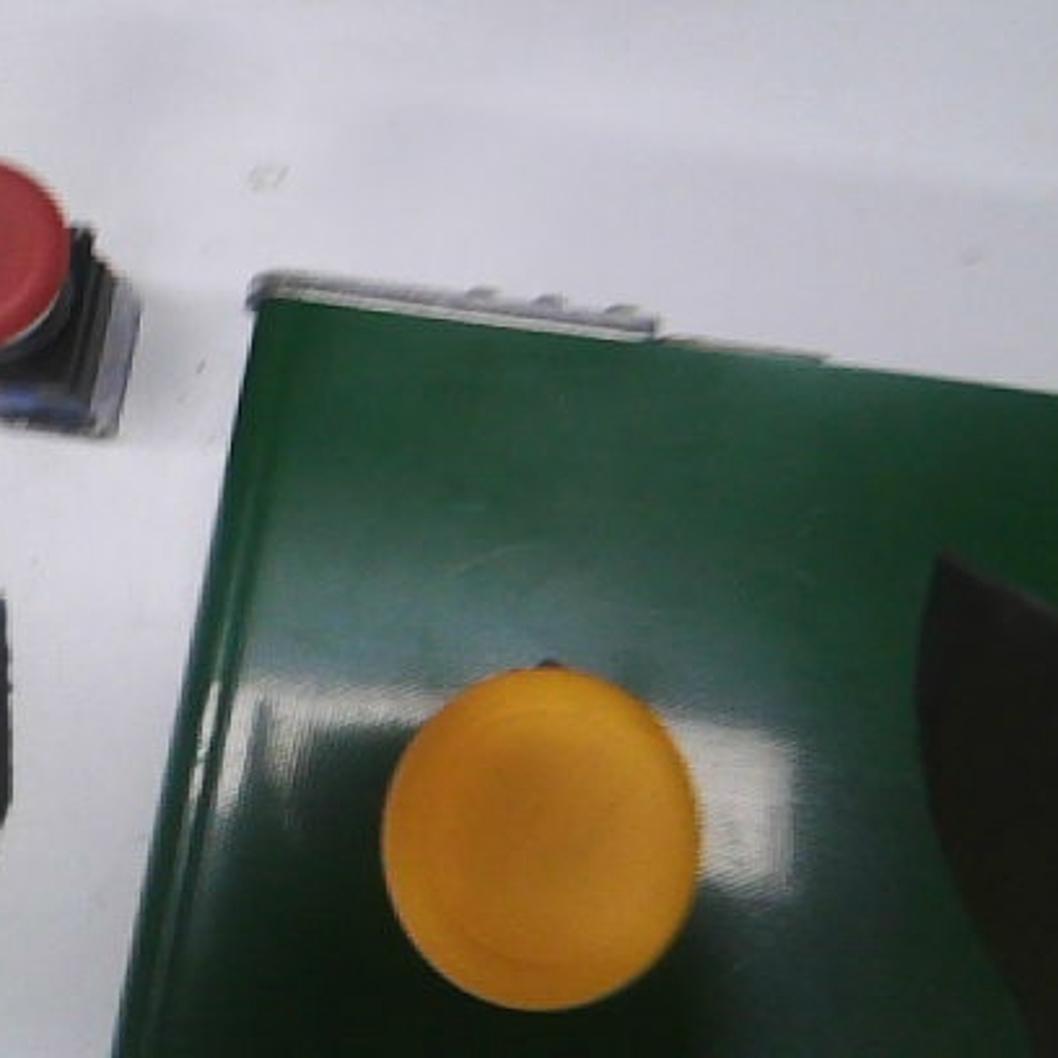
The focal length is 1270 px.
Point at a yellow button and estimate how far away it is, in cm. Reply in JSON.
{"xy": [543, 812], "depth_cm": 16.2}
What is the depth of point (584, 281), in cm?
31.6
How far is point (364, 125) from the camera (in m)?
0.33
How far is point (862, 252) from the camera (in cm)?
31.9
